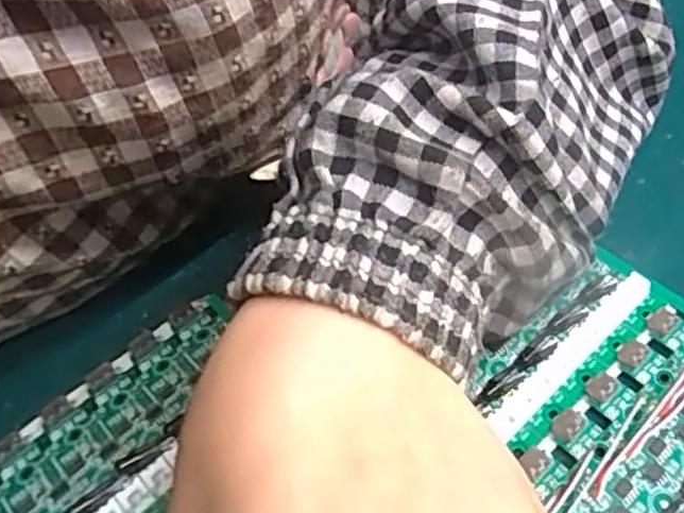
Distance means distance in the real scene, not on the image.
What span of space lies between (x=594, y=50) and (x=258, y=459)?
0.591 ft

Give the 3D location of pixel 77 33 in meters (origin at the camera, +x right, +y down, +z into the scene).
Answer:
(-0.063, -0.056, 0.186)

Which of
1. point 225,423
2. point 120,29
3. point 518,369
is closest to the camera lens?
point 225,423

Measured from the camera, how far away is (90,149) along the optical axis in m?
0.203

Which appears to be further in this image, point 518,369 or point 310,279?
point 518,369

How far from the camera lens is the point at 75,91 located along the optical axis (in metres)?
0.189

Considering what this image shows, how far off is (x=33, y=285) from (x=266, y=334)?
108mm

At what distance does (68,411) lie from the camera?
25.8 centimetres

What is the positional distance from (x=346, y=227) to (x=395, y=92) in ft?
0.134

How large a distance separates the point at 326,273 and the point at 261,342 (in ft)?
0.071

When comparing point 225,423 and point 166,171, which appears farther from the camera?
point 166,171

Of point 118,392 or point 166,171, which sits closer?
point 166,171

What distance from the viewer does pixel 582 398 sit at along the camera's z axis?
0.209 meters

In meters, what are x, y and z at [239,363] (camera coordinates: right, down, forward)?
(-0.021, 0.023, 0.165)

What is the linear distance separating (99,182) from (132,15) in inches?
2.01

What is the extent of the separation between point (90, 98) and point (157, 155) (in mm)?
28

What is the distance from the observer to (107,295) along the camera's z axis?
0.286 meters

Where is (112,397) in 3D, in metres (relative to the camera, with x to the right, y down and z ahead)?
(-0.073, 0.046, 0.258)

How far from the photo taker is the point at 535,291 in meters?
0.195

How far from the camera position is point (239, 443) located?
0.496ft

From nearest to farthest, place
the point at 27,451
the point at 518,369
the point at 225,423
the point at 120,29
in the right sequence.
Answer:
the point at 225,423 < the point at 120,29 < the point at 518,369 < the point at 27,451

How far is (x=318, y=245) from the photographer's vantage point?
178 mm

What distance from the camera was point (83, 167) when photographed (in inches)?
8.14
